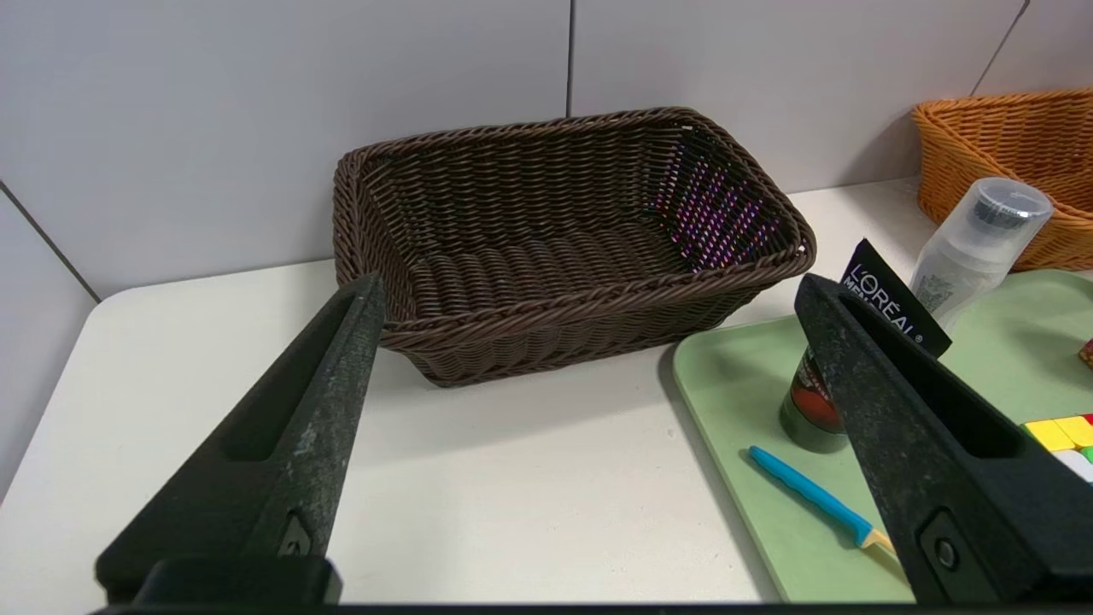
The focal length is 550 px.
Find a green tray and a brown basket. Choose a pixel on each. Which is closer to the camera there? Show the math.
Green tray: at (1022, 331), depth ~ 42.1 cm
Brown basket: at (570, 240), depth ~ 48.5 cm
Compare the depths: 42.1 < 48.5
Answer: green tray
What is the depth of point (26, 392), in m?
0.37
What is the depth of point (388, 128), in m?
0.41
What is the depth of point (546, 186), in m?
0.46
